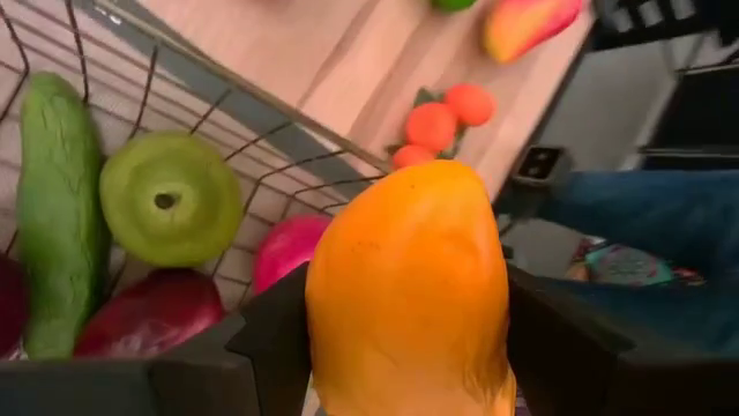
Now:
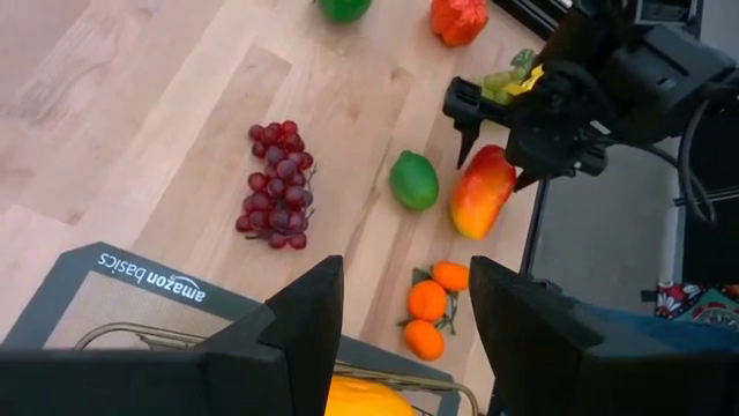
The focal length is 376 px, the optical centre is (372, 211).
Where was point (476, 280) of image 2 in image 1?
on the gripper
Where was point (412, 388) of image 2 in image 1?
hidden
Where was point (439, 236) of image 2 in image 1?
[460, 56]
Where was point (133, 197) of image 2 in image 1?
out of view
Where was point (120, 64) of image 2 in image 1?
out of view
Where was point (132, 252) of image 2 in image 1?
out of view
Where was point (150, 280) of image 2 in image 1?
out of view
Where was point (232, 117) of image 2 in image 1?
out of view
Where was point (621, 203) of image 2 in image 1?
[594, 133]
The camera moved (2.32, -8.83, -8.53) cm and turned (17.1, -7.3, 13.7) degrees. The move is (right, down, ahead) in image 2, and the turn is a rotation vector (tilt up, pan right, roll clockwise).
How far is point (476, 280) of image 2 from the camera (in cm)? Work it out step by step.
Match in image 1: it moves with the camera, so can't triangulate
Depth ~ 10.2 cm
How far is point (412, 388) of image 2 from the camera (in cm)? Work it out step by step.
Match in image 1: hidden, so can't triangulate
Depth ~ 40.5 cm
